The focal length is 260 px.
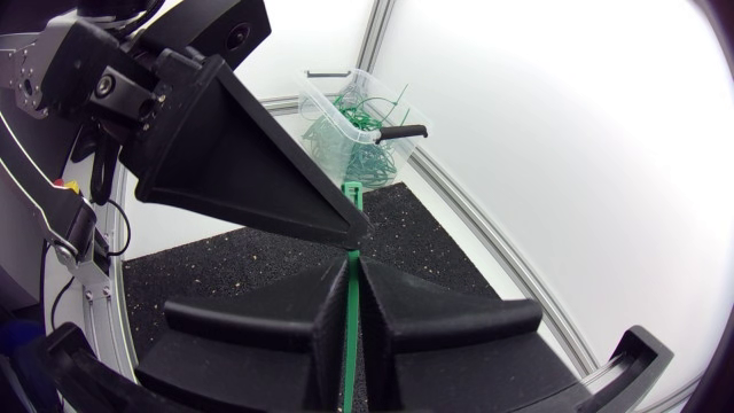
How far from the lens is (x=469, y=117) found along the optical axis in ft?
1.763

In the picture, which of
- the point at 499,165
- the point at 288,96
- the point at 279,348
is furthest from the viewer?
the point at 288,96

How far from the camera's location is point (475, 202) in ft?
1.867

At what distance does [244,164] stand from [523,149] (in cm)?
52.9

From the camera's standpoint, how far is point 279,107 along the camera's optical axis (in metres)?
0.675

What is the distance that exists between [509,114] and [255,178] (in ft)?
1.736

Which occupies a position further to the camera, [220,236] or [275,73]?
[275,73]

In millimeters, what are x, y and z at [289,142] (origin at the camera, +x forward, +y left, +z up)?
(89, 24, 18)

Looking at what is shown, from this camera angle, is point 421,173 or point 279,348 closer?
point 279,348

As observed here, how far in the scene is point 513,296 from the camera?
441 millimetres

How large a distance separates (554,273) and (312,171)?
58.1 centimetres

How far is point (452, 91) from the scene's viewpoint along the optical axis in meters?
0.553

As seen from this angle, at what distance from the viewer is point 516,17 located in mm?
359

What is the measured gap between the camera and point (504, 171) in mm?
498

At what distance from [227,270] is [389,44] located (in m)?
0.699

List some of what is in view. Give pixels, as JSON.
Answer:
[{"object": "bin", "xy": [333, 103]}]

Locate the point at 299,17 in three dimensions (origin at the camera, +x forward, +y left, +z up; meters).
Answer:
(0.544, 0.143, 0.447)

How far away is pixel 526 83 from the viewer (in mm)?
398
